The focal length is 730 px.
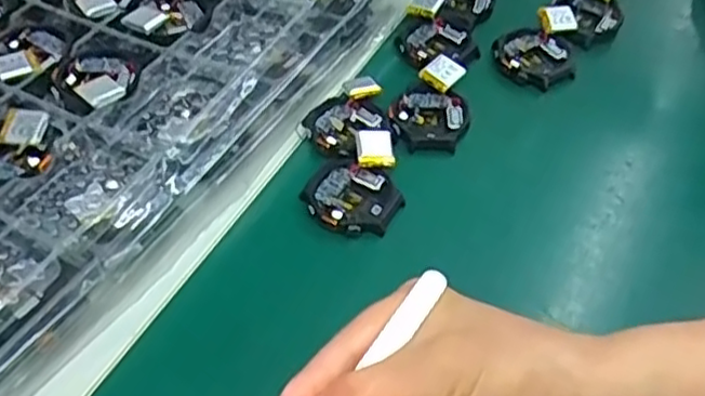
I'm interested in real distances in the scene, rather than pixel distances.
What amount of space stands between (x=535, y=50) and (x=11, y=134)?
0.33 m

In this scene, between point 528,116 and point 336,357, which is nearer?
point 336,357

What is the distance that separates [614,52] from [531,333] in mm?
310

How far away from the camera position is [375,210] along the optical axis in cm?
41.4

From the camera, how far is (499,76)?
1.584 feet

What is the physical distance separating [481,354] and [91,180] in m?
0.24

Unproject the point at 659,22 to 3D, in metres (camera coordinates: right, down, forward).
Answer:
(0.217, -0.124, 0.514)

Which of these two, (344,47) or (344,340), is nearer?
(344,340)

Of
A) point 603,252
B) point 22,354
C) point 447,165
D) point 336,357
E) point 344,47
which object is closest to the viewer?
point 336,357

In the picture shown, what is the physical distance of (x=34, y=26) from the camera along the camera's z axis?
1.517ft

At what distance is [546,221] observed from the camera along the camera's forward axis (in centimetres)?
40.7

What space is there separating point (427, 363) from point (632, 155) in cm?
26.0

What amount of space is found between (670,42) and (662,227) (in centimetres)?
16.1

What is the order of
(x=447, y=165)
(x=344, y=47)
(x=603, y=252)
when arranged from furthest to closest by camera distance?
(x=344, y=47)
(x=447, y=165)
(x=603, y=252)

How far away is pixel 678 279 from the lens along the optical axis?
0.39 metres

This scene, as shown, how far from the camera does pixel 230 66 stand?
0.44 metres

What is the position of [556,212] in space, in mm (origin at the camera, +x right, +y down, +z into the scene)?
(115, 8, 411)

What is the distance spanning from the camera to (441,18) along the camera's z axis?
0.51 meters

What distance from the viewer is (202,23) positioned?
1.503 ft

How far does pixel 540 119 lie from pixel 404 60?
0.10m

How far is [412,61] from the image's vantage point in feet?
1.61

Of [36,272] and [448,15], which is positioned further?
[448,15]

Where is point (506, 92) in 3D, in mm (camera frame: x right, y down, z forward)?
(100, -69, 474)
